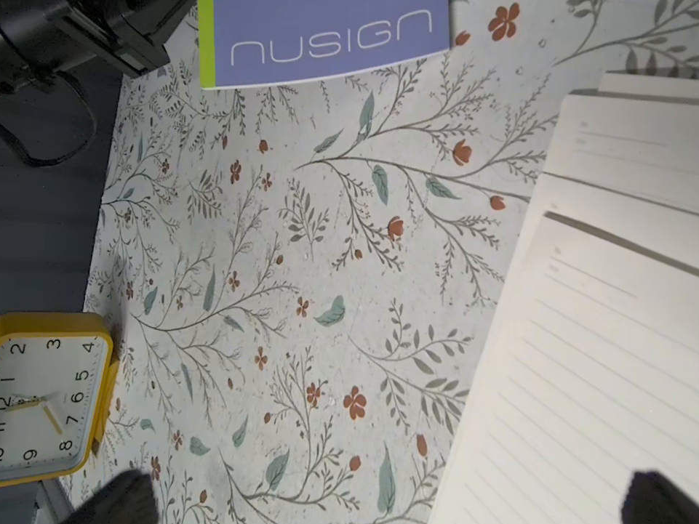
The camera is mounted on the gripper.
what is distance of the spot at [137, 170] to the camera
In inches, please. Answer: Looks like 20.8 in.
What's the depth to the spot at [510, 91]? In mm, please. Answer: 217 mm or so.
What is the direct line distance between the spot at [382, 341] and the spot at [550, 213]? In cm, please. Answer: Estimated: 11.2 cm.
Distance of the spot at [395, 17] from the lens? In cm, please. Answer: Roughly 25.7 cm.
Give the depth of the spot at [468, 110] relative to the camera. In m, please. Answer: I'd estimate 0.233 m.
